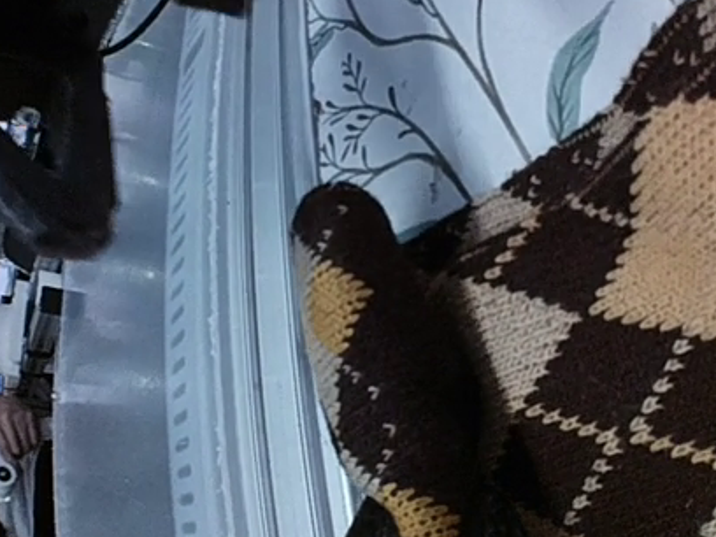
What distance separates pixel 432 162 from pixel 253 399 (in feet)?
0.316

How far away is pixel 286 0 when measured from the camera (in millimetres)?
220

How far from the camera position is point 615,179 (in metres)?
0.077

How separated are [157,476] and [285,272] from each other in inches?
5.39

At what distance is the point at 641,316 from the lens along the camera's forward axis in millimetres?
73

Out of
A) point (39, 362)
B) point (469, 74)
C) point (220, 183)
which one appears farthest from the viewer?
point (39, 362)

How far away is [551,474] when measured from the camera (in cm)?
8.1

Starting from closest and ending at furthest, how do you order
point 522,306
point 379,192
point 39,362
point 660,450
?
point 660,450 → point 522,306 → point 379,192 → point 39,362

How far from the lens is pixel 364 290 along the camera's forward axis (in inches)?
3.75

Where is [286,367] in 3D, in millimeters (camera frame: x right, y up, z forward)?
(-20, -28, 169)

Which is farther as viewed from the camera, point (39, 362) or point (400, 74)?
point (39, 362)

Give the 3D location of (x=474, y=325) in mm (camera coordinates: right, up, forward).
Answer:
(19, -10, 97)

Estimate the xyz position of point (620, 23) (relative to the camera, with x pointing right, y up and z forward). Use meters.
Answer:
(0.046, 0.043, 0.093)

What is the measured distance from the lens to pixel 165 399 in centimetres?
25.2

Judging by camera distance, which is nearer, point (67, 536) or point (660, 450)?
point (660, 450)

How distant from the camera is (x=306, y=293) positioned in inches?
4.04

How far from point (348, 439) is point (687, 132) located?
6.5 centimetres

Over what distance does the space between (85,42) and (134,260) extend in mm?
205

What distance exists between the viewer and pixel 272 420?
0.171 m

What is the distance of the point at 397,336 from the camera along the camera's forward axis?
92mm

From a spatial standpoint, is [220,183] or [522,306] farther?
[220,183]

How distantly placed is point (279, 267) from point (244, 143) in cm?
6.5
